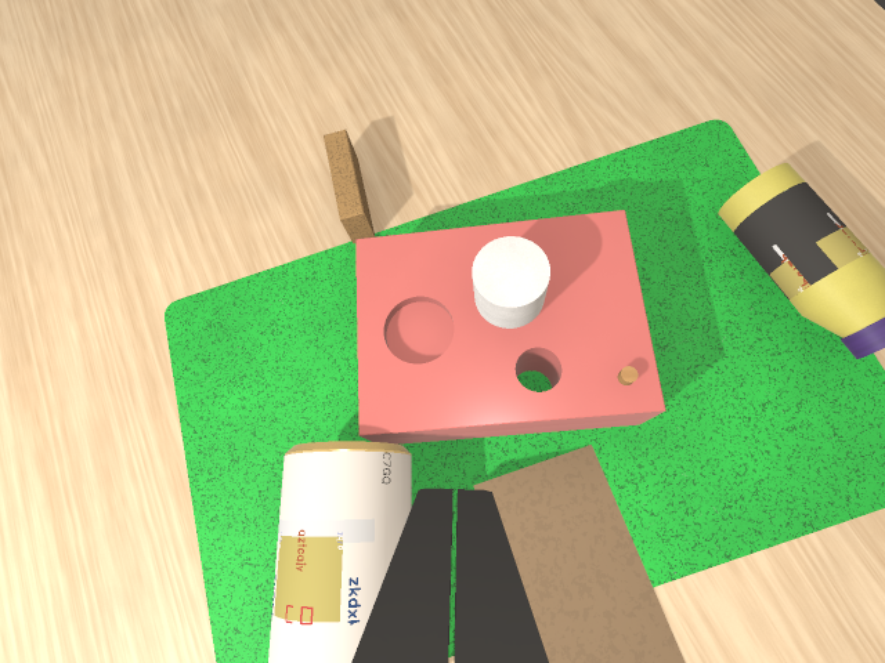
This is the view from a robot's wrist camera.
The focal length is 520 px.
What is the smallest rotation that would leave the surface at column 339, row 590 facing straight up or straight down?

12 degrees.

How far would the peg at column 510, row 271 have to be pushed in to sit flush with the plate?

3 centimetres.

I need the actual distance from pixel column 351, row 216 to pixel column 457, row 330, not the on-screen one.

11 centimetres.

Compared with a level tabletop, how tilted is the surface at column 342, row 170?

0 degrees.

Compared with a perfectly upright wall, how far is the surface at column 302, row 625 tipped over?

74 degrees.

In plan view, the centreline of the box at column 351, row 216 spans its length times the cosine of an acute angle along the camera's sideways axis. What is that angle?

77 degrees.

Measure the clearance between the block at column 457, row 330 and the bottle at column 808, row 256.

7 centimetres.

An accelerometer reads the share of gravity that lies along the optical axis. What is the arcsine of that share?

71 degrees.

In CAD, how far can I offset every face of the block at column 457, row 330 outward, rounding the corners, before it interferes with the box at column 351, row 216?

3 centimetres.

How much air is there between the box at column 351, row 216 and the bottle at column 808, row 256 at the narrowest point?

22 centimetres.

